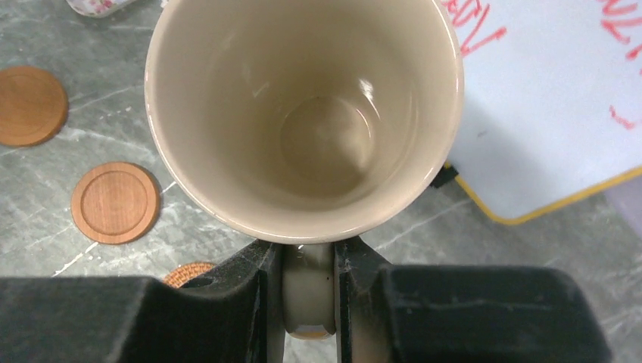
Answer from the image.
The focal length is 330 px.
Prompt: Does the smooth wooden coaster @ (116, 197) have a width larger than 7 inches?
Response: No.

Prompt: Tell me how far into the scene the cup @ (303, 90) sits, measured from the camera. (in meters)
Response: About 0.165 meters.

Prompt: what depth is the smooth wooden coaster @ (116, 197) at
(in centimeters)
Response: About 35.4 centimeters.

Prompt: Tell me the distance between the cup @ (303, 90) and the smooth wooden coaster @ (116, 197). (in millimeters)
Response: About 295 millimeters.

